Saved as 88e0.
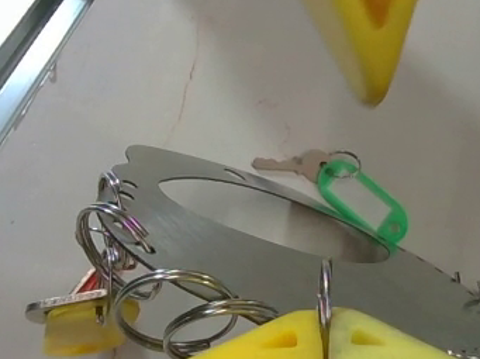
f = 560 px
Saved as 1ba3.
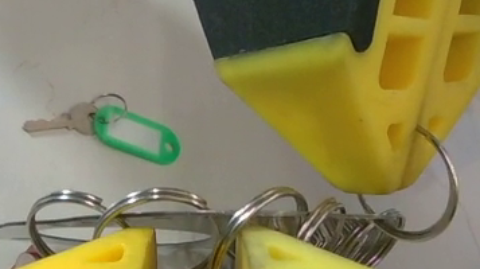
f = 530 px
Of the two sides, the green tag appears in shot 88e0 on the right.
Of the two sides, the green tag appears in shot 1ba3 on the left.
